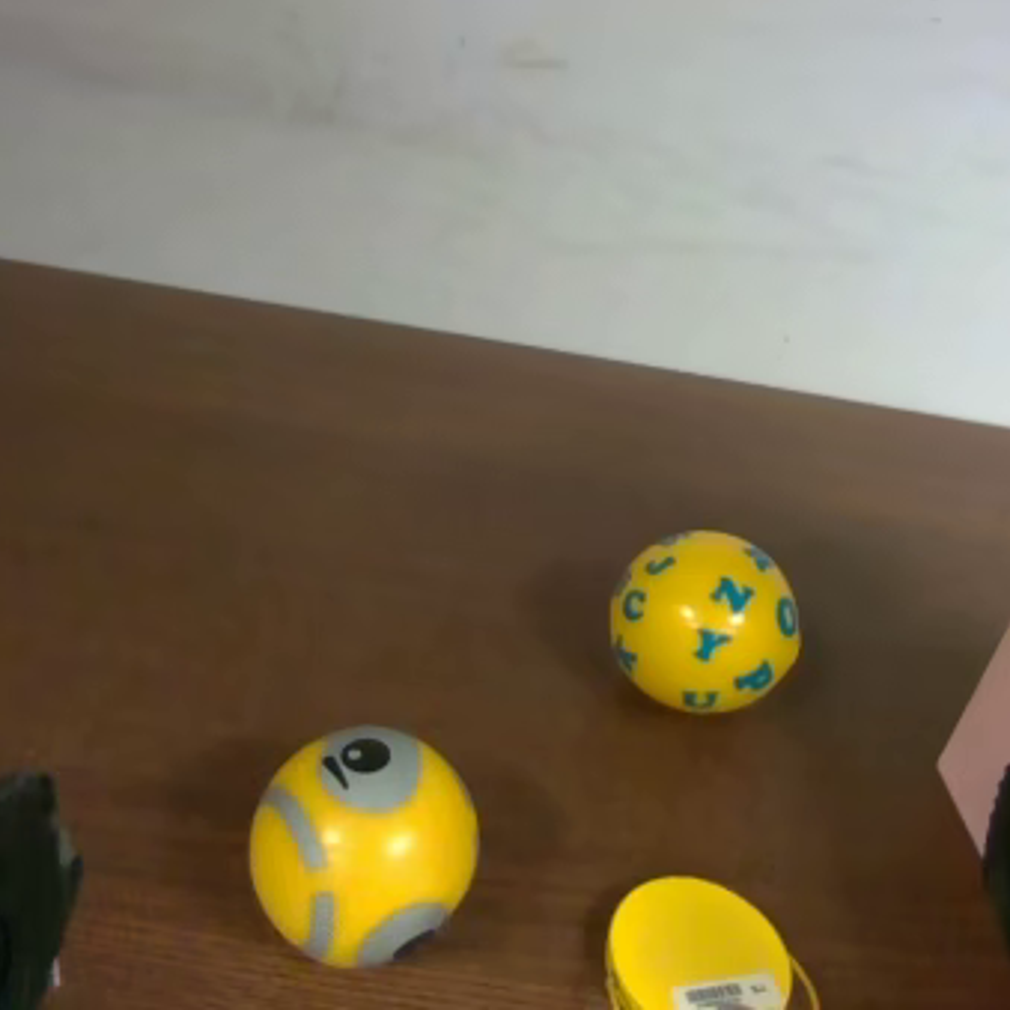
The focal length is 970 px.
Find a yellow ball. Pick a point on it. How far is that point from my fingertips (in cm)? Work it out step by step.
Where the fingertips would meet: pixel (530, 818), depth ≈ 9.5 cm
Yellow ball: pixel (367, 817), depth ≈ 22.7 cm
Forward = object depth − fingertip depth = 22.7 − 9.5 = 13.2 cm
Right of the fingertips ≈ -4.0 cm
Down from the fingertips ≈ 4.7 cm
Straight-line distance = √(forward² + right² + down²) = √(13.2² + (-4.0)² + 4.7²) = 14.6 cm
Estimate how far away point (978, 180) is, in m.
0.558
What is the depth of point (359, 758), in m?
0.238
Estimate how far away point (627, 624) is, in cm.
33.4
